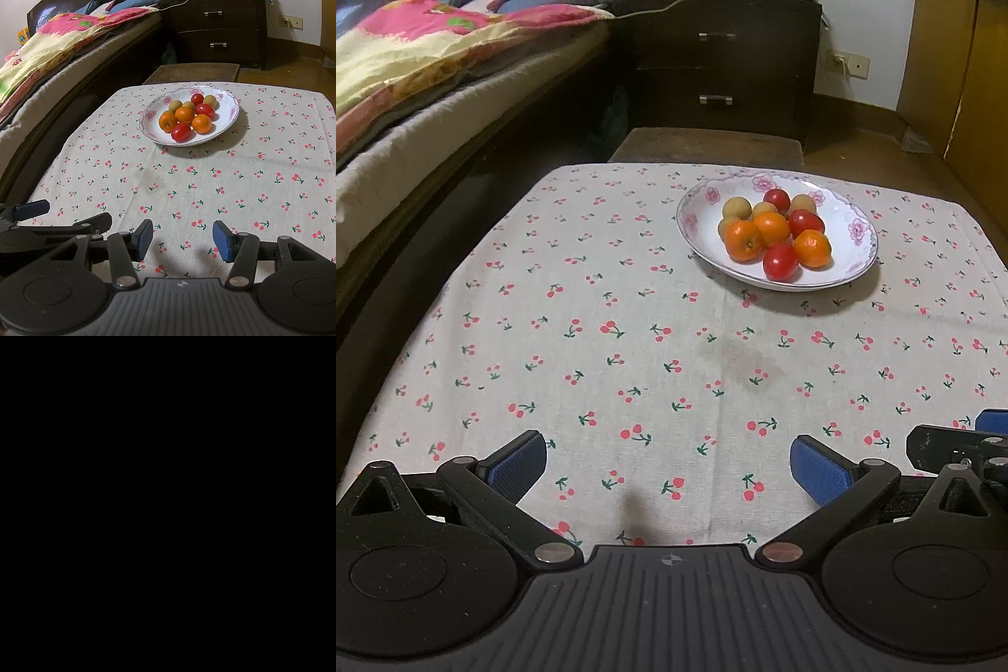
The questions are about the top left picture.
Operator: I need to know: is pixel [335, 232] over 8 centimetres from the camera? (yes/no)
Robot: Yes
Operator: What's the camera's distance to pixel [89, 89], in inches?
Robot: I'd estimate 20.7 inches.
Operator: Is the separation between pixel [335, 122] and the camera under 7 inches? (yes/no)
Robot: No
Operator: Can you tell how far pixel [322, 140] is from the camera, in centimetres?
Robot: Estimated at 25.2 centimetres.
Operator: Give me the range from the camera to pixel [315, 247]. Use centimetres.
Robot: About 16.9 centimetres from the camera.
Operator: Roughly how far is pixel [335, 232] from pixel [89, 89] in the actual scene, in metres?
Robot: It comes to 0.664 metres.
